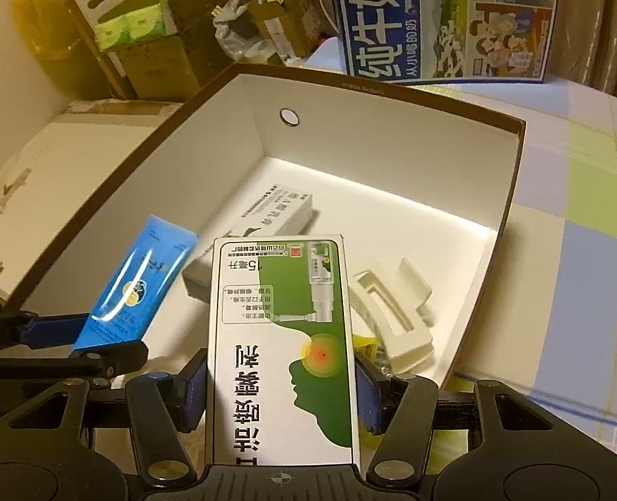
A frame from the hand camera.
**Question:** I need the actual distance from the surface at (35, 204) to the surface at (318, 109), not the on-screen one. (Unit: meters)
**Answer:** 1.010 m

**Question:** How far into the scene is the surface at (137, 184), counting from the camera (meters)?
**Answer:** 0.262 m

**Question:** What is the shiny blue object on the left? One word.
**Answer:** Tube

**Question:** Give me the depth of the surface at (82, 113). (Unit: meters)
**Answer:** 1.177 m

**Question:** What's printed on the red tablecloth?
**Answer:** The tablecloth isn't red; it has pale blocks of colors such as blue, lavender and green.

**Question:** How far away from the viewer does the white hair clip at (389, 317) sit (meters)?
**Answer:** 0.241 m

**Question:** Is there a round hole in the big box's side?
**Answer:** Yes, there is a round hole in its far wall.

